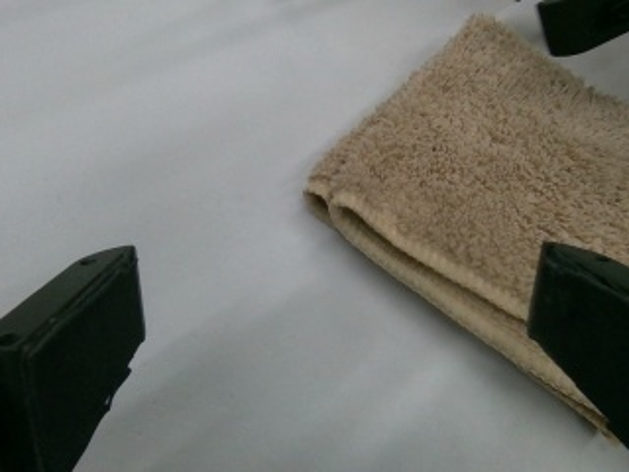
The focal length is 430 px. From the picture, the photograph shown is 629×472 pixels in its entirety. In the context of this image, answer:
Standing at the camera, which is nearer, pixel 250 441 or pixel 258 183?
pixel 250 441

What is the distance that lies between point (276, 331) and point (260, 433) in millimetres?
30

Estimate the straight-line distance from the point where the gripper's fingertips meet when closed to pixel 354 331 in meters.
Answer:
0.033

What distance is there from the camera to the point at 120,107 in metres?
0.167

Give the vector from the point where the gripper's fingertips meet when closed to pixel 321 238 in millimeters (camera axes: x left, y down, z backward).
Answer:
(1, -7, -37)

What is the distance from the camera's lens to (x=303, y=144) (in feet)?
0.560

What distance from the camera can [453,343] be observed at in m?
0.139

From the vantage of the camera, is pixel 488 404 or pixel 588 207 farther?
pixel 588 207

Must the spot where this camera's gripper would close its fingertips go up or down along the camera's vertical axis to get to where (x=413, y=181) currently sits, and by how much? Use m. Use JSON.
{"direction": "up", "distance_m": 0.026}

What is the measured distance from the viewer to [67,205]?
0.143m

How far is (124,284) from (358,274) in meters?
0.084

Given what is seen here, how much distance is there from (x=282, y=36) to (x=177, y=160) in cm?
8.7

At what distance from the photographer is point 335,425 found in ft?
0.400

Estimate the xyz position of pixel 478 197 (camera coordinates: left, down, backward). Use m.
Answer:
(-0.056, -0.013, -0.150)

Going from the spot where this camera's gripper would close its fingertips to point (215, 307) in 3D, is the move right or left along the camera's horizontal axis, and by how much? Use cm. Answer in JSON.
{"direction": "left", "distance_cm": 3.5}

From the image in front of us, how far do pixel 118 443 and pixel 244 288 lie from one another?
5.6 centimetres

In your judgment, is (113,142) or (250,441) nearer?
(250,441)

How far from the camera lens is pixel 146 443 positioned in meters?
0.113

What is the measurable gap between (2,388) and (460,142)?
15.3 cm

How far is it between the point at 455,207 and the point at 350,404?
0.239ft

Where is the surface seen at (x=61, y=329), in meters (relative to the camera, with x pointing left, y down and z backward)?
(0.038, 0.014, -0.061)

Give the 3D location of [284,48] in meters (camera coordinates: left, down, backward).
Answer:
(0.014, -0.087, -0.197)

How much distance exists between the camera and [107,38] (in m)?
0.185

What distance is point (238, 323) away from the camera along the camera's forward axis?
0.132m

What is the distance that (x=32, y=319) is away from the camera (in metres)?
0.061
